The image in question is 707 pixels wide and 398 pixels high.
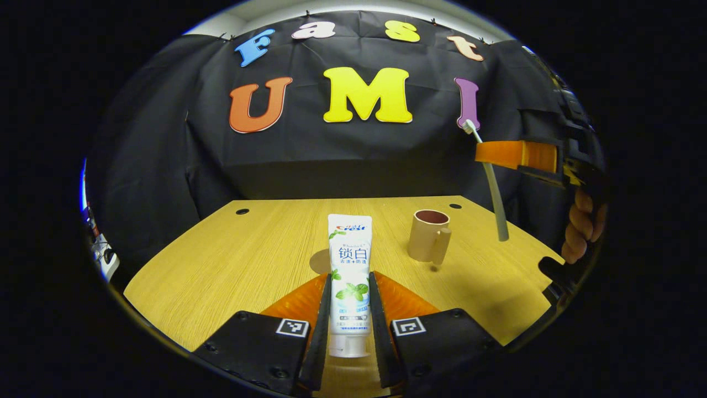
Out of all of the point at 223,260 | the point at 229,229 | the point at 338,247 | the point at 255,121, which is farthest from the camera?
the point at 255,121

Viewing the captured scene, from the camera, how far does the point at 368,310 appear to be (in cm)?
10.2

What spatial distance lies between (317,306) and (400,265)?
249 millimetres

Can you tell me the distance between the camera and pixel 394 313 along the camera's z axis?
79 mm

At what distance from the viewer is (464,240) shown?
1.194 ft

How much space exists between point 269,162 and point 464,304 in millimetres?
742

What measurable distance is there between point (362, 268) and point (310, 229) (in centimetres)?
33.8

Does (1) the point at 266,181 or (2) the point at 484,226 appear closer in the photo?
(2) the point at 484,226

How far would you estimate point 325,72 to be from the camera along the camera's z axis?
505 mm

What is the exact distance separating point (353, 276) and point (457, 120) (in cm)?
77.8

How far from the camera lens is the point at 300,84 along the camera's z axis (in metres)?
0.523

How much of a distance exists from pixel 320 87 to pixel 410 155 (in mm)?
467

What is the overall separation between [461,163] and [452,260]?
0.557 metres

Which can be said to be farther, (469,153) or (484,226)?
(469,153)

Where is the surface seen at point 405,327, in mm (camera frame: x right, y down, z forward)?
(25, 63, 58)

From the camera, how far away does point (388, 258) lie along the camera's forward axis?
0.325 meters

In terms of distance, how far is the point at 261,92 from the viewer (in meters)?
0.512

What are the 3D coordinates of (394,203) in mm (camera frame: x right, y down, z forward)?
(158, -1, 626)

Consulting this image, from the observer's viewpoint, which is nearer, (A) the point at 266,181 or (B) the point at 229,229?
(B) the point at 229,229

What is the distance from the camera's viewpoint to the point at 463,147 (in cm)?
62.3

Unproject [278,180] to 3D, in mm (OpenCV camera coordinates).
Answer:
(-284, -101, 640)

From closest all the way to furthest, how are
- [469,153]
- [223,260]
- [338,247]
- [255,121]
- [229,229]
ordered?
[338,247], [223,260], [229,229], [255,121], [469,153]

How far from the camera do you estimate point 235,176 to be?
0.615 meters
